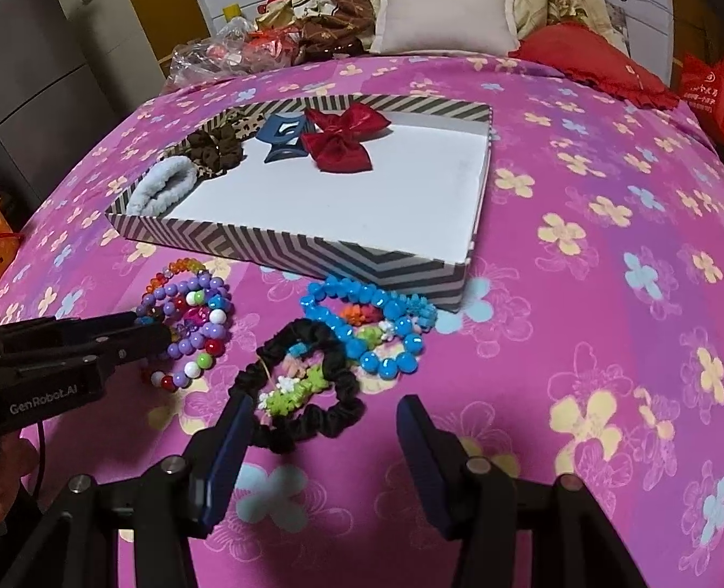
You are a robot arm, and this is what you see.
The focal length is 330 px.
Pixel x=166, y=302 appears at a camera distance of 19 centimetres.
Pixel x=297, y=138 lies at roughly 29 centimetres from the camera.
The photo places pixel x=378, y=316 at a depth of 17 centimetres.
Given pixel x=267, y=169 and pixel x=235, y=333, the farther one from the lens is pixel x=267, y=169.
